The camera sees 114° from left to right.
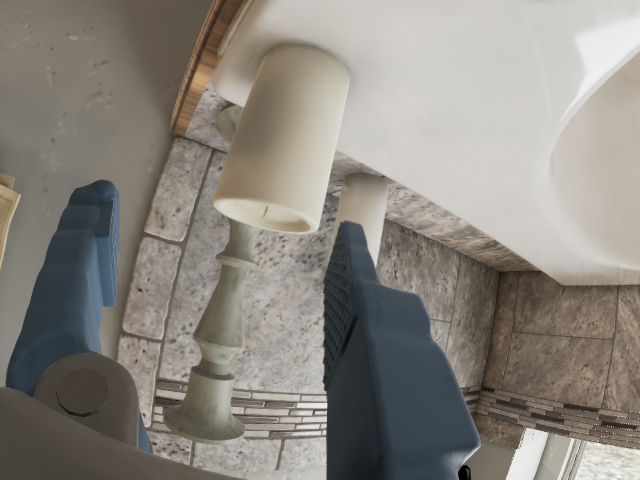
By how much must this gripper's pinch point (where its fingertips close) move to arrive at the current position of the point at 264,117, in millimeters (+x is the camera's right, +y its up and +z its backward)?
(-37, 76, -31)

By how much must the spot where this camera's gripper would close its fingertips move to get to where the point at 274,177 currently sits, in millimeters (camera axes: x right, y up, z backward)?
(-29, 38, -22)

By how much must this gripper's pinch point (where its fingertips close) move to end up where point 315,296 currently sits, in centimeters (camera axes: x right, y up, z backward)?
(-1.3, -9.8, -43.5)

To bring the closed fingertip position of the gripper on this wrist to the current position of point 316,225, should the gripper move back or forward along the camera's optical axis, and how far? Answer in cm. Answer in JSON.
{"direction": "forward", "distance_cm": 4.5}

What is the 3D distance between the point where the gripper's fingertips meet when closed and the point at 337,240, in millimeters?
15

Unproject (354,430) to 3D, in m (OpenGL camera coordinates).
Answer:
(0.007, -0.038, -0.057)

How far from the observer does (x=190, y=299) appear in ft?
1.517

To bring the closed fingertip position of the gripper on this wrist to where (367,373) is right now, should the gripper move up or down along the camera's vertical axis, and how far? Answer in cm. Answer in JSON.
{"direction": "down", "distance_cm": 2.1}

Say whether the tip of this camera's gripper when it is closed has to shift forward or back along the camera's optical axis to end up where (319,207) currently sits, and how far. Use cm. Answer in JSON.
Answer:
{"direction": "forward", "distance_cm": 4.4}

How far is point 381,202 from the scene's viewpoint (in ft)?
1.591

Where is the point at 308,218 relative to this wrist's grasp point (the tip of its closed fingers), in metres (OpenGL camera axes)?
(-0.011, 0.017, -0.034)

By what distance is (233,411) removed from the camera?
478 millimetres

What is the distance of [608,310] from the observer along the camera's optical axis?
604 millimetres

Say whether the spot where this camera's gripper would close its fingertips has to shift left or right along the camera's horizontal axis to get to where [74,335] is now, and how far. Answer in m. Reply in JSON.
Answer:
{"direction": "left", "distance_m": 0.052}

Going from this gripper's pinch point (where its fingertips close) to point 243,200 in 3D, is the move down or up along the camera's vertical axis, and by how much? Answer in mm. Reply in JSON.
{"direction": "up", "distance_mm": 26}

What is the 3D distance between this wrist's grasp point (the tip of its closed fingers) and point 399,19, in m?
0.138

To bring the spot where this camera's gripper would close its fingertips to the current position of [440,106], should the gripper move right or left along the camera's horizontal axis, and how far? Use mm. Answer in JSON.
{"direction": "right", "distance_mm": 88}

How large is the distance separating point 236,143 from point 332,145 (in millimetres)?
59

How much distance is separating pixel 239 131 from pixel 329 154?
0.057 meters

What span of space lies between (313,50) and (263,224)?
0.125 meters
